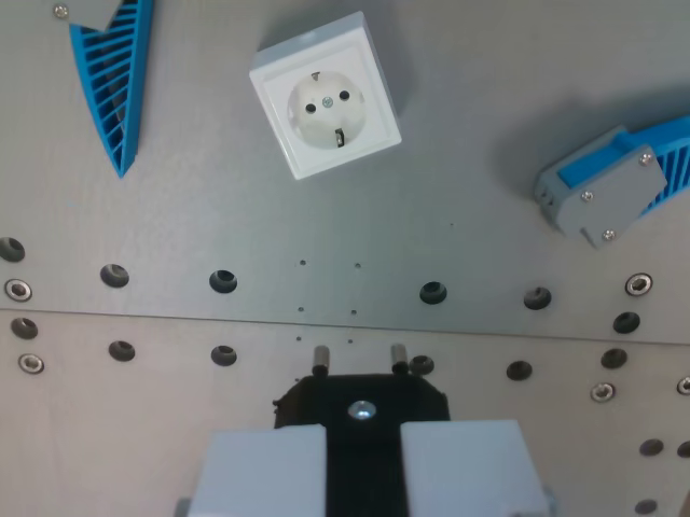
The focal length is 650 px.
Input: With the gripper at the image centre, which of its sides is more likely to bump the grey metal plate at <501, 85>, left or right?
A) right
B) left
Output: A
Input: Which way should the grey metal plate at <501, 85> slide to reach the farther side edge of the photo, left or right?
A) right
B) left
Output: B
